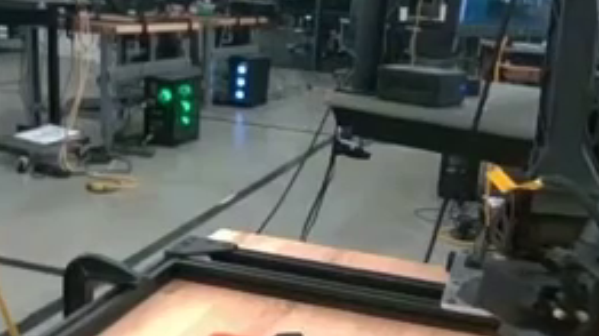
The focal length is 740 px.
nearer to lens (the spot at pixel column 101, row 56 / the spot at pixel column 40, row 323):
the spot at pixel column 40, row 323
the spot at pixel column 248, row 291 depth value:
2.5 feet
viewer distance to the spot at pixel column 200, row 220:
11.9 feet
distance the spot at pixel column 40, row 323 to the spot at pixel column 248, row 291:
6.5 feet
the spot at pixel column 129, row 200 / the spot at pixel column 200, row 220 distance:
1.6 feet
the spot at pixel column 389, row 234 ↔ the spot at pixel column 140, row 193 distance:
5.0 feet
